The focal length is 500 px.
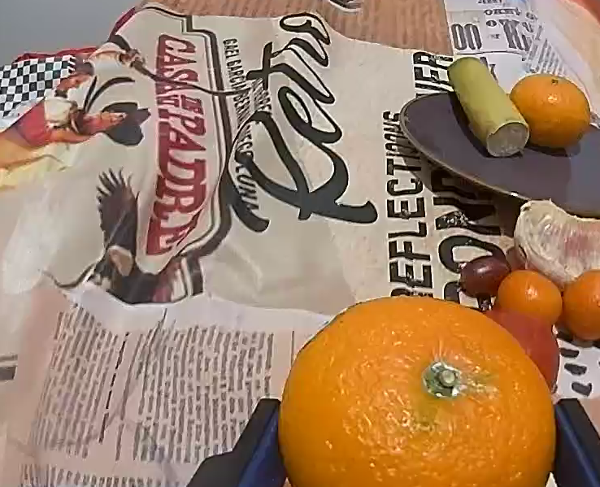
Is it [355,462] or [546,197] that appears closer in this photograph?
[355,462]

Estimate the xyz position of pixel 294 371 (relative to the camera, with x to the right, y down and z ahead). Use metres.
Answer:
(-0.002, 0.027, 0.105)

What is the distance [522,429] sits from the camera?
8.6 cm

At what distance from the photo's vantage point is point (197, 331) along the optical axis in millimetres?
228

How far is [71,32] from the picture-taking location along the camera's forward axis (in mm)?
1253

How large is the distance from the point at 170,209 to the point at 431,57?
306 millimetres

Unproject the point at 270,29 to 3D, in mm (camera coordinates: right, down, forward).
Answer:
(-36, -202, 447)

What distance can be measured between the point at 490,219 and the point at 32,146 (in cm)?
29.4

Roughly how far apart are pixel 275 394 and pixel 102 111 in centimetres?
24.3

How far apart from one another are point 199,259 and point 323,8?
32.9 cm

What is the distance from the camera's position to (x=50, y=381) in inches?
8.59

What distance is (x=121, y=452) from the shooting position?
18.9cm

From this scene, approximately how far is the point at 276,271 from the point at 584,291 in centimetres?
15.7

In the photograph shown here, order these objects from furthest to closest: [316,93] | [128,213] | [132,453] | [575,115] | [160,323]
[316,93], [575,115], [128,213], [160,323], [132,453]

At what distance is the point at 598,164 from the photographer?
1.092 feet

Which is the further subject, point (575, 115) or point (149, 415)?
point (575, 115)

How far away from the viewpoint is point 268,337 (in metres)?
0.226

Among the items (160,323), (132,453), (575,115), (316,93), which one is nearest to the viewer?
(132,453)

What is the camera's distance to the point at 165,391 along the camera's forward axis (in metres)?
0.209

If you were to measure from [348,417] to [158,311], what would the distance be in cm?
17.6

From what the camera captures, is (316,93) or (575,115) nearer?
(575,115)

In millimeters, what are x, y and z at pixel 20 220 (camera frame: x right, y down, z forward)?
(-166, -16, 261)

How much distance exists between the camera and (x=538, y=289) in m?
0.219
